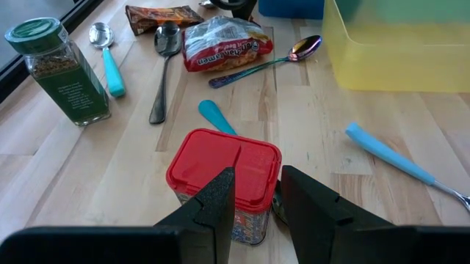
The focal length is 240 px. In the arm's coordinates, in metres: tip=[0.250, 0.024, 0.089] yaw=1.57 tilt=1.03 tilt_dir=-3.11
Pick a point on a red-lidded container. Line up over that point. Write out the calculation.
Red-lidded container: at (214, 150)
Where the gripper would land: (257, 200)
Offset right in the picture ≈ -0.026 m
Offset up in the picture ≈ 0.032 m
Picture right, in the arm's axes = (cos(yaw), sin(yaw)) = (cos(1.57), sin(1.57)) = (0.001, 1.000)
Picture up, in the arm's axes = (-sin(yaw), cos(yaw)) = (-1.000, 0.001)
Move = offset right · picture right + offset up · picture up = -0.026 · (0.001, 1.000) + 0.032 · (-1.000, 0.001) = (-0.032, -0.026) m
New position = tip + move = (0.250, 0.024) + (-0.032, -0.026) = (0.218, -0.002) m
Length of the move = √((-0.032)² + (-0.026)²) = 0.041 m
Lined up to begin with (within 0.02 m)? 0.041 ≥ 0.02, so no
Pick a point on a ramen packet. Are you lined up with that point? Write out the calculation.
Ramen packet: at (225, 41)
Where the gripper would land: (257, 200)
Offset right in the picture ≈ -0.029 m
Offset up in the picture ≈ 0.231 m
Picture right, in the arm's axes = (cos(yaw), sin(yaw)) = (cos(1.57), sin(1.57)) = (0.001, 1.000)
Picture up, in the arm's axes = (-sin(yaw), cos(yaw)) = (-1.000, 0.001)
Move = offset right · picture right + offset up · picture up = -0.029 · (0.001, 1.000) + 0.231 · (-1.000, 0.001) = (-0.231, -0.029) m
New position = tip + move = (0.250, 0.024) + (-0.231, -0.029) = (0.019, -0.005) m
Length of the move = √((-0.231)² + (-0.029)²) = 0.233 m
Lined up (within 0.02 m)? 0.233 ≥ 0.02, so no
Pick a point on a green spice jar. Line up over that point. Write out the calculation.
Green spice jar: at (57, 66)
Where the gripper would land: (257, 200)
Offset right in the picture ≈ -0.181 m
Offset up in the picture ≈ 0.134 m
Picture right, in the arm's axes = (cos(yaw), sin(yaw)) = (cos(1.57), sin(1.57)) = (0.001, 1.000)
Picture up, in the arm's axes = (-sin(yaw), cos(yaw)) = (-1.000, 0.001)
Move = offset right · picture right + offset up · picture up = -0.181 · (0.001, 1.000) + 0.134 · (-1.000, 0.001) = (-0.134, -0.181) m
New position = tip + move = (0.250, 0.024) + (-0.134, -0.181) = (0.116, -0.157) m
Length of the move = √((-0.134)² + (-0.181)²) = 0.225 m
Lined up to begin with (within 0.02 m)? 0.225 ≥ 0.02, so no
